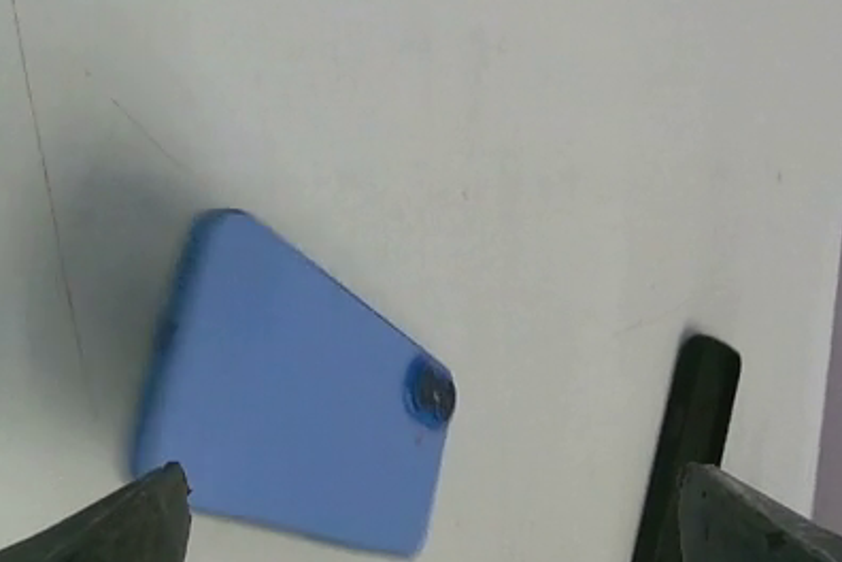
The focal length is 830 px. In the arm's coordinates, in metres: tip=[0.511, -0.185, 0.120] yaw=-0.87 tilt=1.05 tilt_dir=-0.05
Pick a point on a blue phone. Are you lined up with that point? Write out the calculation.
Blue phone: at (302, 416)
Where the gripper would land if lowered vertically: (130, 405)
Offset right in the image ≈ 0.055 m
Offset up in the image ≈ -0.012 m
Image right, in the arm's axes = (cos(yaw), sin(yaw)) = (cos(-0.87), sin(-0.87)) = (0.645, -0.764)
Image up, in the arm's axes = (-sin(yaw), cos(yaw)) = (0.764, 0.645)
Move = offset right × image right + offset up × image up = 0.055 × (0.645, -0.764) + (-0.012) × (0.764, 0.645) = (0.026, -0.050) m
Target = tip + move = (0.511, -0.185) + (0.026, -0.050) = (0.537, -0.235) m
Distance to move = √(0.026² + (-0.050)²) = 0.056 m
Lined up (within 0.02 m)? 0.056 ≥ 0.02, so no
